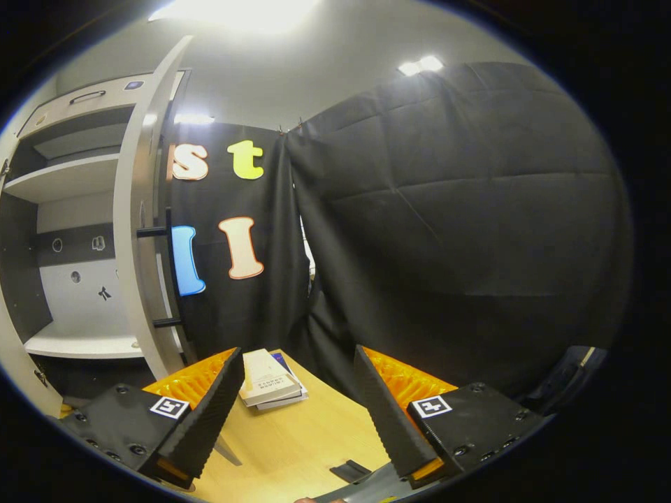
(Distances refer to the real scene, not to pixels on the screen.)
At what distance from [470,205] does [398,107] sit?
1.542 feet

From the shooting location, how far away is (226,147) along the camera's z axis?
94.5 cm

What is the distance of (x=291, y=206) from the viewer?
43.40 inches

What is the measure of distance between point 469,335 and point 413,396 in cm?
62.2

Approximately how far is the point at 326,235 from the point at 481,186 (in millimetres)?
662

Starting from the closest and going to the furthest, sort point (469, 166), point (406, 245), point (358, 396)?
point (469, 166)
point (406, 245)
point (358, 396)

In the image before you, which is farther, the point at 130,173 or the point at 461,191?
the point at 461,191

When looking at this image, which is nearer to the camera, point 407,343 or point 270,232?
point 407,343

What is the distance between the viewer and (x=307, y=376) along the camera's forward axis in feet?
2.318

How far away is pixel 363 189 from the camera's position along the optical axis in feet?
2.590

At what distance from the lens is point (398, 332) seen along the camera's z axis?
71.7 centimetres

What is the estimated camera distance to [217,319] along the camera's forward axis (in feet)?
2.680

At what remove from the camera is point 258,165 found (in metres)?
1.059

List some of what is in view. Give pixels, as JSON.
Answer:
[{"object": "table", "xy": [298, 440]}]

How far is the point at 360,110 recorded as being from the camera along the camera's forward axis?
750 mm

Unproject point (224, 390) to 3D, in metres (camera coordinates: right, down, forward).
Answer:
(-0.056, 0.085, 0.086)

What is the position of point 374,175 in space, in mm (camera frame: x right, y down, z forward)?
(148, -306, 743)

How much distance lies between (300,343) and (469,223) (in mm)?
989
